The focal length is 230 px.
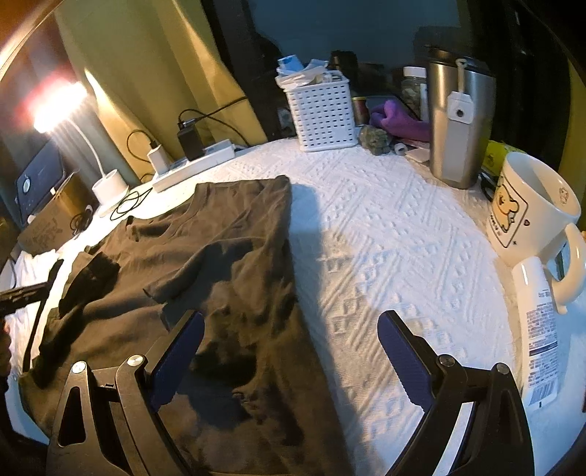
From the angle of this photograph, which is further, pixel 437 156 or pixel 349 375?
pixel 437 156

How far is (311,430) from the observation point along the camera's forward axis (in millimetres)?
103

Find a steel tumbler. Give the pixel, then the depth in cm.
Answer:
(460, 125), 15.1 cm

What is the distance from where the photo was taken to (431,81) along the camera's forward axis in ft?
0.51

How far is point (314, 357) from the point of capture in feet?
0.45

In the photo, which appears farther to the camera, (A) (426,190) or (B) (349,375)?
(A) (426,190)

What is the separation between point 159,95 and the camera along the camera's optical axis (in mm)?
324

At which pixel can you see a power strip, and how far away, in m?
(194,167), 0.402 m

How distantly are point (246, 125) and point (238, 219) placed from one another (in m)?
0.26

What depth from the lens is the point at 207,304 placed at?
0.18 m

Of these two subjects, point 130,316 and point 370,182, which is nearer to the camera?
point 130,316

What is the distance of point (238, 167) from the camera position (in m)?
0.38

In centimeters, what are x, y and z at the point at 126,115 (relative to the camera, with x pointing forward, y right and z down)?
(31.3, -34.0, -28.1)

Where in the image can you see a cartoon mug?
(531, 209)

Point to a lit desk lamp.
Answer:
[59,106]

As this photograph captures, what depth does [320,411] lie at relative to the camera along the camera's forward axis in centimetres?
11.2

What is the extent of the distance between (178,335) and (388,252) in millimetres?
173

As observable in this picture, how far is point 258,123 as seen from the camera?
397 mm

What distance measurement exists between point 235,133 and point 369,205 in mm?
332

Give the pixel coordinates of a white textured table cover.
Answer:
[385, 234]

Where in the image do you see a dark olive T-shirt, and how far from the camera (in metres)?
(227, 256), 0.209 metres

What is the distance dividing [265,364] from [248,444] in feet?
0.20

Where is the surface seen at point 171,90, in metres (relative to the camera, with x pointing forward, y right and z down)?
(0.327, -0.241, -0.327)
